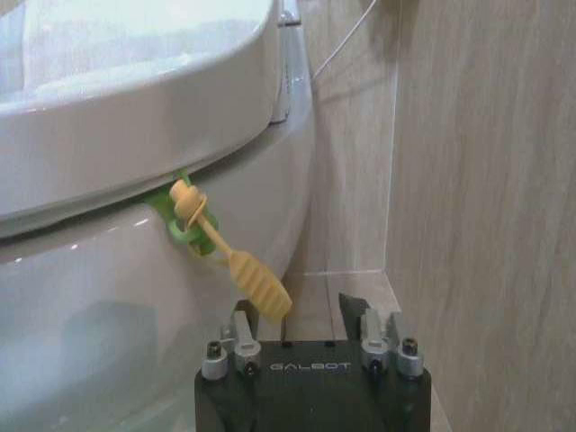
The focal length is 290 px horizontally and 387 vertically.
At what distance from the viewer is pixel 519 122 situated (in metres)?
0.36

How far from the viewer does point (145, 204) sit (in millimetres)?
182

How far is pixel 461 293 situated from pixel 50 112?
1.793ft

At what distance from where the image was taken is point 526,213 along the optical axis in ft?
1.13

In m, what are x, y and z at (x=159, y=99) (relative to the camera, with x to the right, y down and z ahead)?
(-0.077, -0.052, 0.170)

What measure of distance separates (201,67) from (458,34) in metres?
0.48

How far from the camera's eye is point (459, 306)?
49.2cm

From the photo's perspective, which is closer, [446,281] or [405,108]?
[446,281]

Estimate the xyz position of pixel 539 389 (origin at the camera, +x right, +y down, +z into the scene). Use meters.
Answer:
(0.286, 0.147, 0.331)

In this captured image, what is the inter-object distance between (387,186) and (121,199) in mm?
751

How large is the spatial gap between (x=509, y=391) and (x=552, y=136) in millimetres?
243

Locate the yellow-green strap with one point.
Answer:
(261,286)

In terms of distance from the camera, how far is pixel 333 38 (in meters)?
0.76

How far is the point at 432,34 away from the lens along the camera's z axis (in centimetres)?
57.9

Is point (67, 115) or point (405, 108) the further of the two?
point (405, 108)

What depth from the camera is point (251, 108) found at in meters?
0.26

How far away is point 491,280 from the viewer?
410 millimetres

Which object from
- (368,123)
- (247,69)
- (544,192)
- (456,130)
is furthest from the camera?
(368,123)
